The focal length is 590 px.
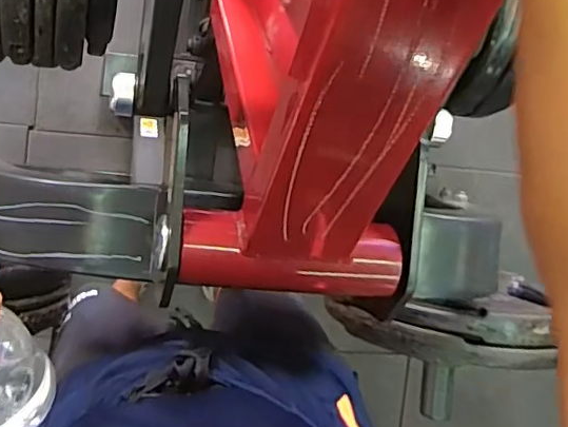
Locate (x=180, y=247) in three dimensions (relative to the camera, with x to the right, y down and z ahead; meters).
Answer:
(-0.095, 0.029, 0.532)

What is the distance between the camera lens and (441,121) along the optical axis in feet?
2.165

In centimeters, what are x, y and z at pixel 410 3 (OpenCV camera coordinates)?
(7.5, -12.8, 36.1)

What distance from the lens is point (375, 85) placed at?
1.349ft

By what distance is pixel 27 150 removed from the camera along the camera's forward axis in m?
1.248

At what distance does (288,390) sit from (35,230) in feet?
1.027

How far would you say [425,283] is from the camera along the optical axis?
77.0 centimetres

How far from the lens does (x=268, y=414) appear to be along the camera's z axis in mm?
459

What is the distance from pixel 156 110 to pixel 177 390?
26.0 centimetres

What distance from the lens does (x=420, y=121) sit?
44.2 cm

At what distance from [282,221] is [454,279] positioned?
33.3cm

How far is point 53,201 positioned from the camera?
2.155 ft

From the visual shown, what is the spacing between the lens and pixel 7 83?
1329 millimetres

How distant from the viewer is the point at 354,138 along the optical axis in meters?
0.450

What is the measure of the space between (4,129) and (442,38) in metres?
1.106

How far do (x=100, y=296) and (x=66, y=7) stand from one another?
0.433 meters

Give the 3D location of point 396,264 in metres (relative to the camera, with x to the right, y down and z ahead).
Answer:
(0.101, 0.043, 0.591)
